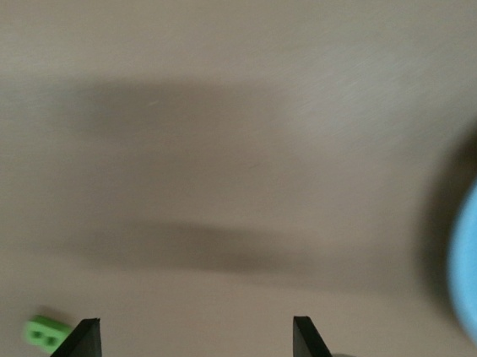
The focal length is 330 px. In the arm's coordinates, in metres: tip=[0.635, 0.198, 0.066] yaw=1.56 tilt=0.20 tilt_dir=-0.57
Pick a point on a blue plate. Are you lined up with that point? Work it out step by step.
Blue plate: at (468, 244)
Going straight down, the gripper lands at: (211, 261)
Offset right in the image: about 0.155 m
Offset up in the image: about 0.025 m
Image right, in the arm's axes = (cos(yaw), sin(yaw)) = (cos(1.56), sin(1.56)) = (0.011, 1.000)
Image up, in the arm's axes = (-sin(yaw), cos(yaw)) = (-1.000, 0.011)
Move = offset right * image right + offset up * image up = 0.155 * (0.011, 1.000) + 0.025 * (-1.000, 0.011) = (-0.023, 0.155) m
Goal = tip + move = (0.635, 0.198) + (-0.023, 0.155) = (0.612, 0.353) m
Length of the move = sqrt((-0.023)^2 + 0.155^2) = 0.157 m
Lined up (within 0.02 m)? 0.157 >= 0.02, so no
